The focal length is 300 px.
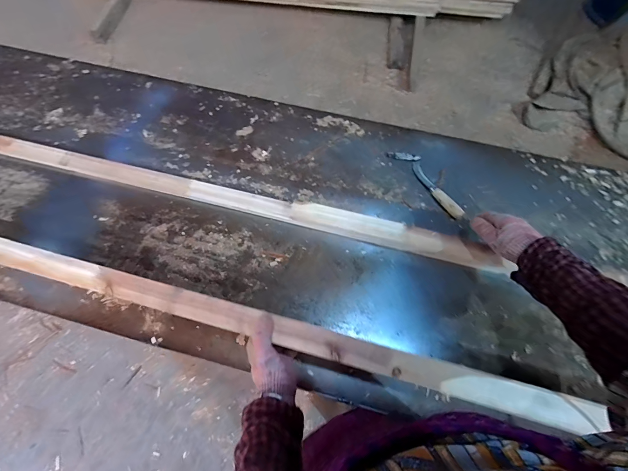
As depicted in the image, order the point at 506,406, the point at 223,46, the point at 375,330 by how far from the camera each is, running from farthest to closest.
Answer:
the point at 223,46
the point at 375,330
the point at 506,406

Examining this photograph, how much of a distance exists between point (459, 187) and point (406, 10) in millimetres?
2004

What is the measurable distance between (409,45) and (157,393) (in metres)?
2.46

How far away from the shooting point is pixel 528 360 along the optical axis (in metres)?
0.58

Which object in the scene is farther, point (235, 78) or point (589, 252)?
point (235, 78)

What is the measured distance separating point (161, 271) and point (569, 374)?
83.5cm

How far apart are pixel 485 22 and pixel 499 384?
2.48m

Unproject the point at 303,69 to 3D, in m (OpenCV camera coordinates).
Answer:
(-0.070, -1.061, 1.931)

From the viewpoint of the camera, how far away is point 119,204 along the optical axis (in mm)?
729

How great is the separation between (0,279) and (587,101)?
235.4 cm

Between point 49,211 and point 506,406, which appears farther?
point 49,211

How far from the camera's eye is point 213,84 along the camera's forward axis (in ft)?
6.67

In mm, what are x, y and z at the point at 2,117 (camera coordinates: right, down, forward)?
(-870, -329, 845)

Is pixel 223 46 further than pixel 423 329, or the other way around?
pixel 223 46

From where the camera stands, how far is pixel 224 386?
126.2cm

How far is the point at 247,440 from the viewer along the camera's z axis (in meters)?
0.40

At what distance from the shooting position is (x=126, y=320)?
614 millimetres

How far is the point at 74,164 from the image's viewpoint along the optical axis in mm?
768

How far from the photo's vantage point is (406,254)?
66.4 centimetres

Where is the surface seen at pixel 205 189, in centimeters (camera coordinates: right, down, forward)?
(-25.7, -11.0, 71.8)

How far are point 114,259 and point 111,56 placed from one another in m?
1.92

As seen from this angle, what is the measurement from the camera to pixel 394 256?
670 millimetres

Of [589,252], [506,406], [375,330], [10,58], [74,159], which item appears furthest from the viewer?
[10,58]
